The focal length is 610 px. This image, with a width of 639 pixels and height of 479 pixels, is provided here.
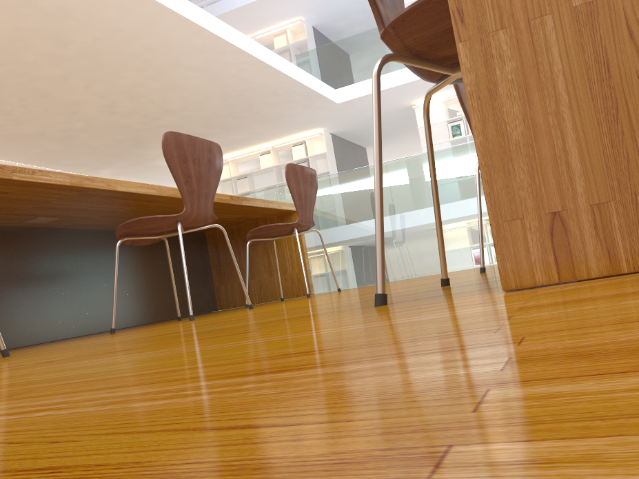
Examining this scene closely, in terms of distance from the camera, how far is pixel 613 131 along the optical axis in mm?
588

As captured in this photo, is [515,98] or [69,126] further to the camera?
[69,126]

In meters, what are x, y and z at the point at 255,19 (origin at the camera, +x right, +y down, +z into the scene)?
(-1.10, -3.77, 10.54)

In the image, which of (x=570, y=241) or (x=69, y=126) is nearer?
(x=570, y=241)

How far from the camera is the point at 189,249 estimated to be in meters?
4.07

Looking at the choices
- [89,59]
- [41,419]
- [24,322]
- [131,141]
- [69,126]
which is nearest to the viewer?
[41,419]

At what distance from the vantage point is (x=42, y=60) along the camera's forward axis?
22.2ft

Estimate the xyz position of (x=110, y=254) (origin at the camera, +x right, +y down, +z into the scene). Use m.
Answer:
(-1.16, 0.08, 3.39)

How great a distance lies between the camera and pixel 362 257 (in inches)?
156

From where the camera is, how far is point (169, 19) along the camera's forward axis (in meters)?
6.34

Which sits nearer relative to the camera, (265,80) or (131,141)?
(265,80)

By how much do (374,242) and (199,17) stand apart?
12.8ft

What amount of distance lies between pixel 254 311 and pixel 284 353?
1483mm

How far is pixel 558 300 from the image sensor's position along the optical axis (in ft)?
1.42

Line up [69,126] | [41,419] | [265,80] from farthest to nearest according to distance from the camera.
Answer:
[69,126], [265,80], [41,419]

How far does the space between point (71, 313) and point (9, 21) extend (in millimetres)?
4153

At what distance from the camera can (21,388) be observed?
46 centimetres

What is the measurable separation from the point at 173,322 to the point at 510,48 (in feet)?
7.07

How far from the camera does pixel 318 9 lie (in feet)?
34.6

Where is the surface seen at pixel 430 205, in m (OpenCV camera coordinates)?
(0.70, -0.21, 3.83)

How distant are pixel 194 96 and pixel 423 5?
789 cm

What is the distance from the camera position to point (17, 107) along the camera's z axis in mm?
7815

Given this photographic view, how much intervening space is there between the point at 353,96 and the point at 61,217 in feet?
22.6
